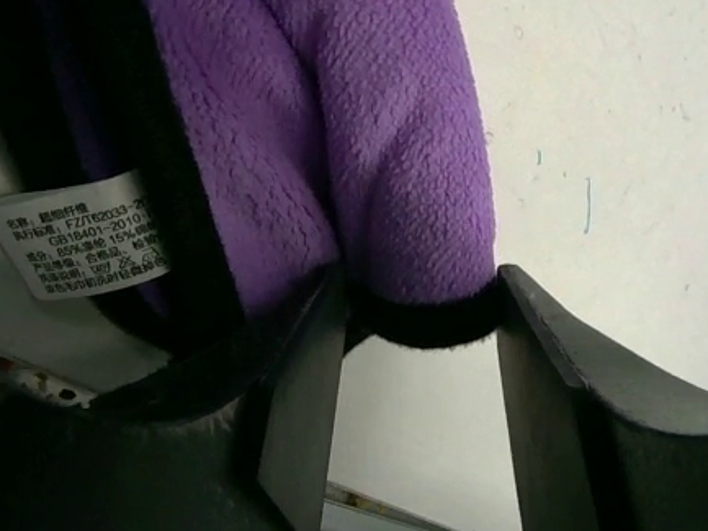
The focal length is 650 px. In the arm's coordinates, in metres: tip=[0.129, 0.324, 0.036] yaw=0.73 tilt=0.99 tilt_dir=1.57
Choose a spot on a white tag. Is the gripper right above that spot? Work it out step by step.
White tag: pixel (82, 240)
Where the gripper would land: (419, 280)
Error right in the picture: about -0.067 m
Error up in the picture: about 0.020 m
Picture right, in the arm's axes = (cos(yaw), sin(yaw)) = (cos(0.73), sin(0.73)) = (0.745, 0.667)
Picture up, in the arm's axes = (-sin(yaw), cos(yaw)) = (-0.667, 0.745)
Move = error right * picture right + error up * picture up = -0.067 * (0.745, 0.667) + 0.020 * (-0.667, 0.745) = (-0.063, -0.030) m
New position = tip + move = (0.129, 0.324) + (-0.063, -0.030) = (0.066, 0.294) m
Distance to move = sqrt((-0.063)^2 + (-0.030)^2) = 0.070 m
Lined up (within 0.02 m)? 0.070 >= 0.02, so no
